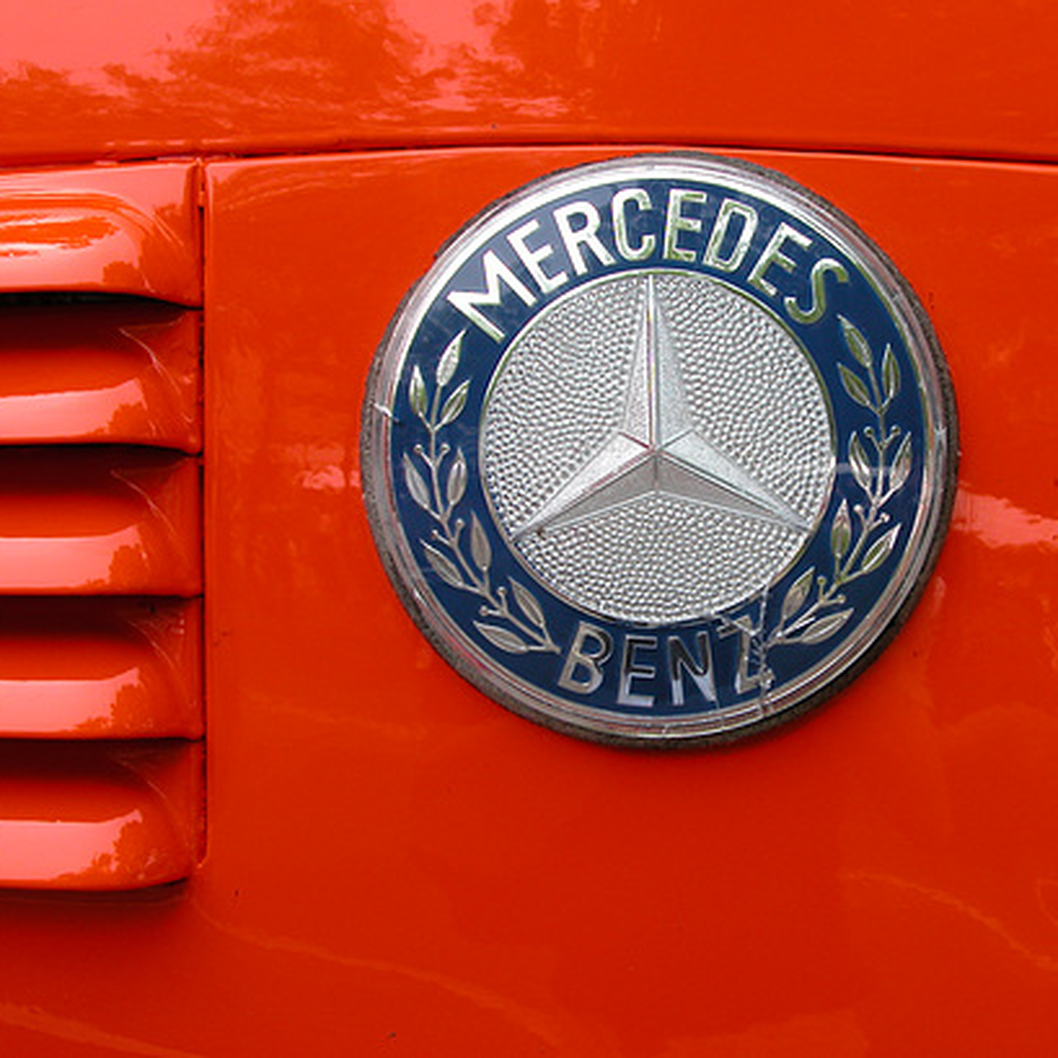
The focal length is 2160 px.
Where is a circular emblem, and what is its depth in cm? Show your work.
Pixel: (658, 451)
Edges: (430, 637), (885, 259)
Apparent span = √((885 − 430)² + (637 − 259)²) = 592 px
True span ≈ 11.2 cm
Depth = focal length × true span ÷ apparent span = 2160 × 11.2 ÷ 592 = 40.9 cm
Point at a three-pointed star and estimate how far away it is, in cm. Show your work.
Pixel: (658, 448)
Edges: (619, 422), (805, 531)
Apparent span = √((805 − 619)² + (531 − 422)²) = 216 px
True span ≈ 4.0 cm
Depth = focal length × true span ÷ apparent span = 2160 × 4.0 ÷ 216 = 40.0 cm
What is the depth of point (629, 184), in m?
0.408
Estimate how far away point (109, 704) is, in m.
0.417
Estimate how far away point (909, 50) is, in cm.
41.6
